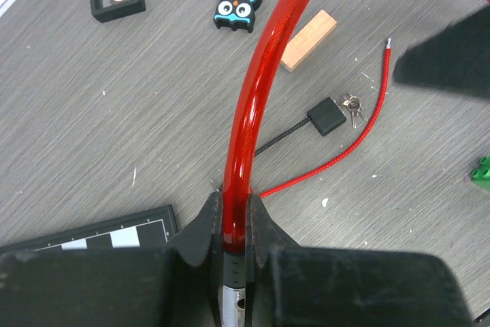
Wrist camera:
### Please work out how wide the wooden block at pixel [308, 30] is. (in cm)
2.7 cm

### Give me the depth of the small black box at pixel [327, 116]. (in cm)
32.7 cm

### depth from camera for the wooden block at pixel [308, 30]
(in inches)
13.4 in

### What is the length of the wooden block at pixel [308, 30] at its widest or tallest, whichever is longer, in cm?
7.7 cm

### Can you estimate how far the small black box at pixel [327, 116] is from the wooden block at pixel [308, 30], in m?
0.104 m

